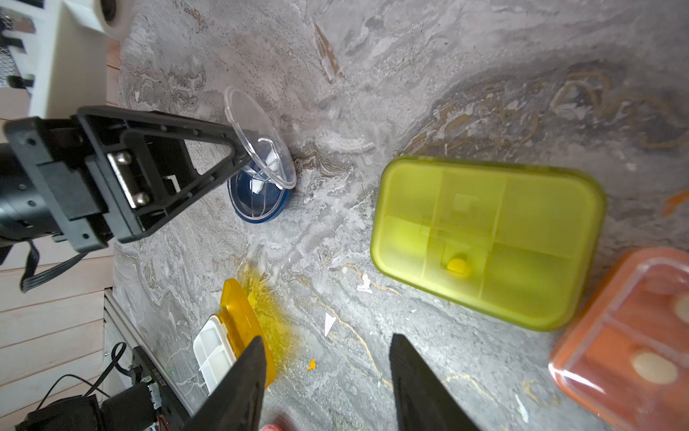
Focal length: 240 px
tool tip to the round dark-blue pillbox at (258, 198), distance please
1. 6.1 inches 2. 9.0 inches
1.
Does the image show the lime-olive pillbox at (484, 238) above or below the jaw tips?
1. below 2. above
2.
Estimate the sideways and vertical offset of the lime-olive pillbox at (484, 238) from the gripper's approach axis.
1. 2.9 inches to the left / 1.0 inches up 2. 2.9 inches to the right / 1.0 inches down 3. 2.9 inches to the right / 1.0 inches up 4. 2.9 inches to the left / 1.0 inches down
3.
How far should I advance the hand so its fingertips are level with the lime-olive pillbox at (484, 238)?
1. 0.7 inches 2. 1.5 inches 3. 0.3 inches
2.
